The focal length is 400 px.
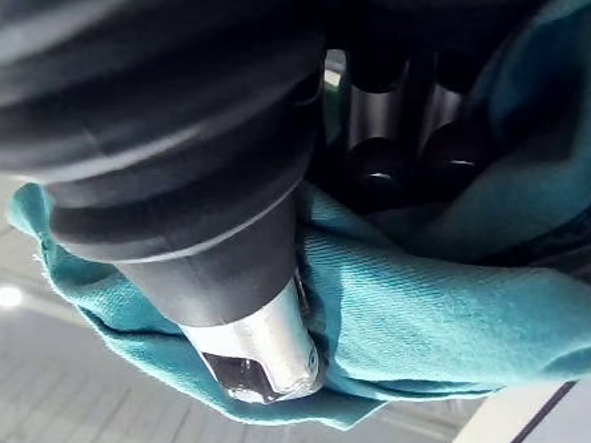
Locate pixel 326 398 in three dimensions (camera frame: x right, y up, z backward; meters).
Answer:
(0.008, -0.046, -0.101)

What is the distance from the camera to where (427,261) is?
72mm

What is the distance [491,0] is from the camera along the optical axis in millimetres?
75

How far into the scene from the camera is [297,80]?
0.07 metres

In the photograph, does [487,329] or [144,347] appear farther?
[144,347]

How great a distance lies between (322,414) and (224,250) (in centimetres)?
6.5

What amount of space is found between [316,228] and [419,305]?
0.94 inches

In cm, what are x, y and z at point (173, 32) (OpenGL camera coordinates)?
(-1.3, 2.1, -4.7)

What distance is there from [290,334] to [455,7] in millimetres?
67

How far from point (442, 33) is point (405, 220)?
3.5 cm

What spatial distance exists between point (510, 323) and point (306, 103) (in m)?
0.05

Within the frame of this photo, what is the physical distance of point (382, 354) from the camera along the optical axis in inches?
3.18

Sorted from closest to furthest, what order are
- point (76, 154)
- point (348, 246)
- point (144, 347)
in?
1. point (76, 154)
2. point (348, 246)
3. point (144, 347)

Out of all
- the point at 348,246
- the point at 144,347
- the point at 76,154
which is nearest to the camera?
the point at 76,154

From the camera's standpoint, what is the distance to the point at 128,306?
0.291 ft

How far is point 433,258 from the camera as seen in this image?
7.4 centimetres

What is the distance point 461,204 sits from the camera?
72 millimetres

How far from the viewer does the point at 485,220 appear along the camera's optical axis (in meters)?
0.07

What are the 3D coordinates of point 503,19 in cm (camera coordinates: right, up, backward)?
(3.7, 3.6, -7.5)

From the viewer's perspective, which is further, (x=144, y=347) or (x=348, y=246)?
(x=144, y=347)

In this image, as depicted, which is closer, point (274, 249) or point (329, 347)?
point (274, 249)

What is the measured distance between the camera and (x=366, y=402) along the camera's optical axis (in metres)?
0.10
